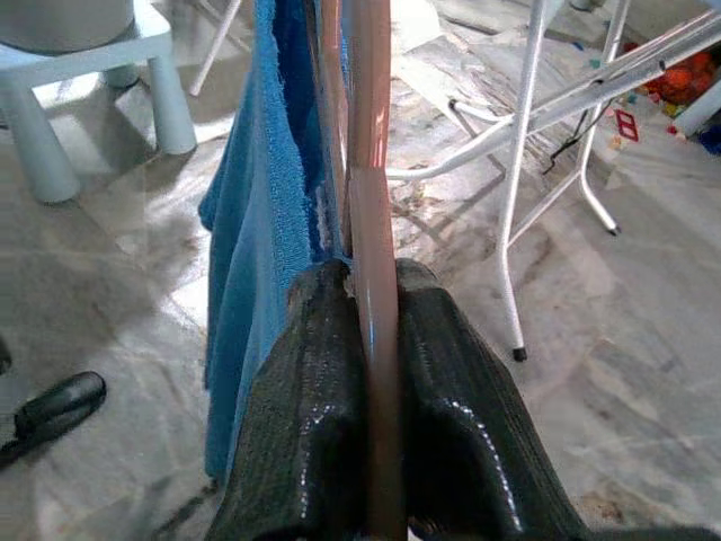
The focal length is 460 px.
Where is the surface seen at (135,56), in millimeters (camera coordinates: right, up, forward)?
(-412, 380, 830)

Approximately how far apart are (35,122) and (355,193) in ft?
3.138

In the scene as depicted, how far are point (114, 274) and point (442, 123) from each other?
950 millimetres

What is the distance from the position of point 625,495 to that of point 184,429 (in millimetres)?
844

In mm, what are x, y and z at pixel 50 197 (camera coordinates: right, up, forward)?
(-611, 132, 893)

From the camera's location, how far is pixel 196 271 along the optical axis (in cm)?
91.4

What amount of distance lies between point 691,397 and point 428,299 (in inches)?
50.54

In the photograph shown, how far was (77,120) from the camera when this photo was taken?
1.015 meters

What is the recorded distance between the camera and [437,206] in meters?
1.159

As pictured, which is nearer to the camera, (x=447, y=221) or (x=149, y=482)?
(x=149, y=482)

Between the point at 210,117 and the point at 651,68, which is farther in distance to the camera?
the point at 210,117

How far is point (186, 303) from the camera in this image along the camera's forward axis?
0.877m

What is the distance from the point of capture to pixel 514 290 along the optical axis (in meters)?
1.081

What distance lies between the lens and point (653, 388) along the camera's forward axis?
1.042 m

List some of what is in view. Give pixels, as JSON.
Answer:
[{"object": "pink hanger", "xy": [370, 170]}]

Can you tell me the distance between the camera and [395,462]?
0.061 meters

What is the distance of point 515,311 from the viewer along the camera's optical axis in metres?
0.966

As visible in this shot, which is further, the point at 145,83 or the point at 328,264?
the point at 145,83
